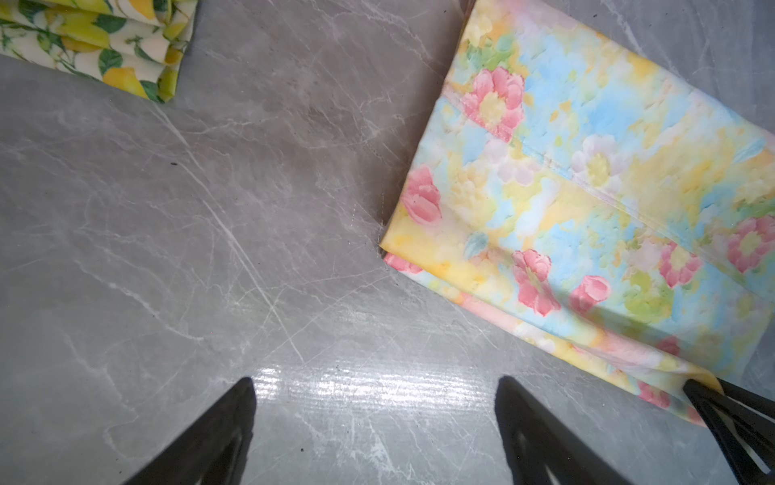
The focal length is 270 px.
**Question:** Please estimate the fingertips' distance from the cloth @ (585, 213). I need it in metres. Reply in plain English.
**Answer:** From the fingertips, the distance to the cloth @ (585, 213) comes to 0.192 m.

